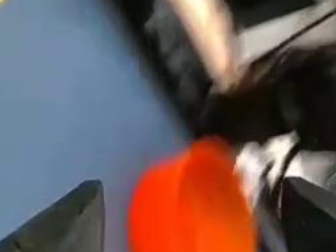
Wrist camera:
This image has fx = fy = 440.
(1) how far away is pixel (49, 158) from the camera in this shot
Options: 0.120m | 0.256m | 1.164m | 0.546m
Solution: 0.256m
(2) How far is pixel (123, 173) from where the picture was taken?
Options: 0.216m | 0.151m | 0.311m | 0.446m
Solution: 0.311m
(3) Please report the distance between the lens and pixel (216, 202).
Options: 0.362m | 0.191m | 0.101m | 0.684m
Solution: 0.362m
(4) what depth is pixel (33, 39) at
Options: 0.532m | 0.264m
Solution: 0.264m
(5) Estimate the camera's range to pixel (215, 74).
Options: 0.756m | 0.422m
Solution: 0.422m
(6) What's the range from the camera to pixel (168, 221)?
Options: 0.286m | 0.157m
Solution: 0.286m
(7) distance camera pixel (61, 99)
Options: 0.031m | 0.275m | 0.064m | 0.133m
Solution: 0.275m
